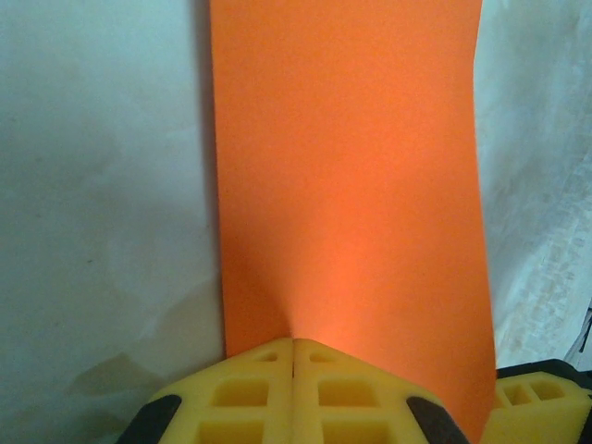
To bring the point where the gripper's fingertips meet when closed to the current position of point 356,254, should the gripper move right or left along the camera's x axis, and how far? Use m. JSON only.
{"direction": "right", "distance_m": 0.018}

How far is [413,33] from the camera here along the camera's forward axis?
0.09m

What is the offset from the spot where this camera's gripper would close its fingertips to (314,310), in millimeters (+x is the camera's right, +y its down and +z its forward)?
(5, -12, 1)

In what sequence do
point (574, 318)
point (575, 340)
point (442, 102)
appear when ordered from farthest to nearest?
point (575, 340) > point (574, 318) > point (442, 102)

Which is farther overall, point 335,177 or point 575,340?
point 575,340

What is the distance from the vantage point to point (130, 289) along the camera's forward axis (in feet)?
0.20

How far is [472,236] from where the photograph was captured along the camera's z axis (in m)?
0.15

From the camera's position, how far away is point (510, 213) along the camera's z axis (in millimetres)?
182

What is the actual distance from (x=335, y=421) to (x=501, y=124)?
139 millimetres

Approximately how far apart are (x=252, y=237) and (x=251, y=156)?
0.02 metres

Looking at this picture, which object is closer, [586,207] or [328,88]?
[328,88]

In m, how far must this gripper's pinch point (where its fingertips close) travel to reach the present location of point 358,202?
0.04

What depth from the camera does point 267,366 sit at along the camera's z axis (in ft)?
0.25

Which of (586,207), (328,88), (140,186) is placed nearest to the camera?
(140,186)

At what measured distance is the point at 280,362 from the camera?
0.256ft

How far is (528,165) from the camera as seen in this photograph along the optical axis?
0.598 ft

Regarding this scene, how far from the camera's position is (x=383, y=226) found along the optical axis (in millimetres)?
105

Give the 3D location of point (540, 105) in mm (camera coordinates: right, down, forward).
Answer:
(119, -57, 171)

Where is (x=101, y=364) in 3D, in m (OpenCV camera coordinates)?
(-0.033, 0.024, 0.062)

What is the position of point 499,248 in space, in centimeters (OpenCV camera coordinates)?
(10.7, 1.2, 18.5)

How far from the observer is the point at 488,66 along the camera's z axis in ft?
0.42

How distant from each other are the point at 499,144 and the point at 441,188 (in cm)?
5.1

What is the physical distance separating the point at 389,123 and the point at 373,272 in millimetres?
43

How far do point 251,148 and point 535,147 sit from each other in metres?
0.17

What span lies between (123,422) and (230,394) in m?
0.02

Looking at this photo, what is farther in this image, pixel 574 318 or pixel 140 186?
pixel 574 318

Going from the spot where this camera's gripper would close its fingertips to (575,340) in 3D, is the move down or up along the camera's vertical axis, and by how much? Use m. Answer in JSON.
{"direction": "down", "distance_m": 0.131}
